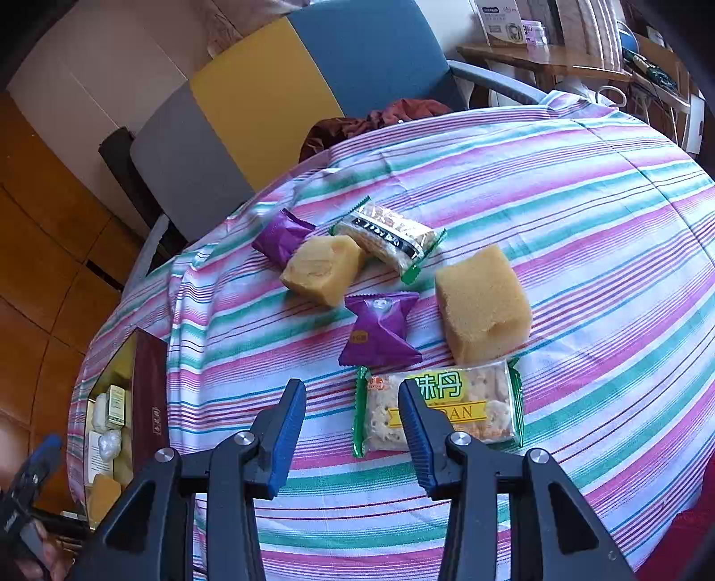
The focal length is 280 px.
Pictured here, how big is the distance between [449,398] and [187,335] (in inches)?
11.94

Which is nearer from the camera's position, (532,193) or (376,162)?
(532,193)

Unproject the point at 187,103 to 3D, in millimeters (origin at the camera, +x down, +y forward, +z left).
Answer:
(-679, 578, 535)

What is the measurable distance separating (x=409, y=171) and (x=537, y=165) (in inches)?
6.37

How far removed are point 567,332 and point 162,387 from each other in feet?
1.390

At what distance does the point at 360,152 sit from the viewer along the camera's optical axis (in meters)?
0.330

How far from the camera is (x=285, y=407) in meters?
0.096

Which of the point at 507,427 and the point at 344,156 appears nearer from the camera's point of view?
the point at 507,427

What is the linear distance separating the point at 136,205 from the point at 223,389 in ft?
3.742

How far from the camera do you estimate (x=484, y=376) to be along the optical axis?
148mm

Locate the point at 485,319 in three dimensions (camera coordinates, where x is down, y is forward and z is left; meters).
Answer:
(0.005, 0.150, -0.080)

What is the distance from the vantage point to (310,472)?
0.575 ft

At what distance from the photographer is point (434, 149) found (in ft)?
0.999

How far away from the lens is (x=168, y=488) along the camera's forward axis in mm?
49

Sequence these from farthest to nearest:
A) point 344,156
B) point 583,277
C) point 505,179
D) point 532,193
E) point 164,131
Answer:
point 164,131 > point 344,156 > point 505,179 > point 532,193 > point 583,277

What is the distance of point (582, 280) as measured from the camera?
16.2cm

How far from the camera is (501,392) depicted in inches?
5.48

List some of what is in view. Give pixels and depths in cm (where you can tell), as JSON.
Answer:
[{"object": "striped cloth", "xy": [581, 223]}, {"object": "dark-labelled cracker packet", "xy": [389, 236], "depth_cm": 23.1}, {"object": "green-edged cracker packet", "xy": [469, 407], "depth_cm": 14.2}, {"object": "purple packet", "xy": [380, 330], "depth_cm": 17.8}]
